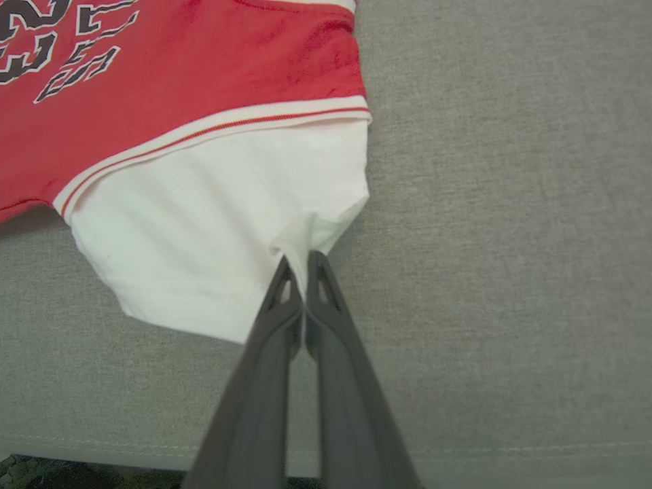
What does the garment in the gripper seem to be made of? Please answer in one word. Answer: Fabric
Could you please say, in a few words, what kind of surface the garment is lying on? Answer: A plain grey surface
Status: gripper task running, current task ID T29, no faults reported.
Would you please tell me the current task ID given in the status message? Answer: The current task ID is T29.
camera to pixel <487, 236> distance pls
Roughly is fine. Don't use digits. Answer: sixteen centimetres
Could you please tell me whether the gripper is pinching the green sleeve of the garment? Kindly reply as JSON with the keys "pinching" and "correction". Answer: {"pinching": true, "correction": "The sleeve being pinched is white, not green."}
What's the depth to pixel <551, 437>? Roughly is fine. Don't use digits. Answer: fifteen centimetres
Given 28 centimetres, is the white sleeve @ <200, 230> nearer the camera than that? Yes or no? Answer: yes
